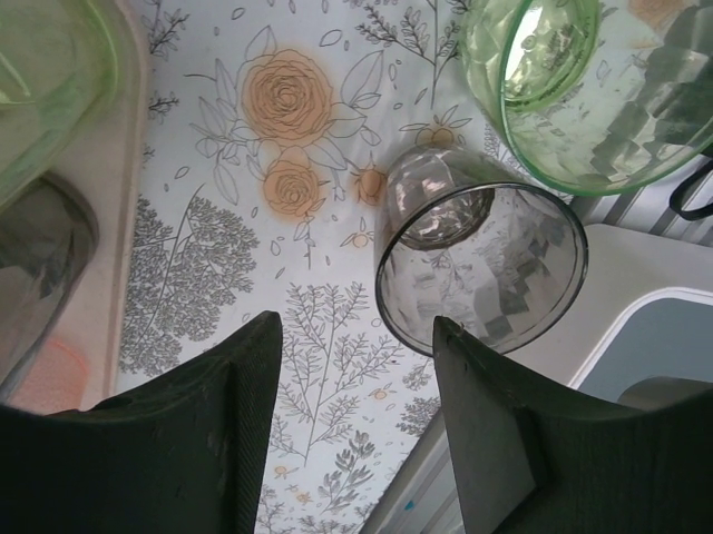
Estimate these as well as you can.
[request] Between the claim that the smoky grey plastic tumbler located at (32, 267) is further left than the translucent green plastic tumbler located at (603, 111) and the claim that the translucent green plastic tumbler located at (603, 111) is further left than the smoky grey plastic tumbler located at (32, 267), which is mistaken, the first claim or the second claim?
[reply] the second claim
[request] In the camera's view, would moving the gripper a little to the left bring it sideways nearer to the translucent green plastic tumbler located at (603, 111)?
[reply] no
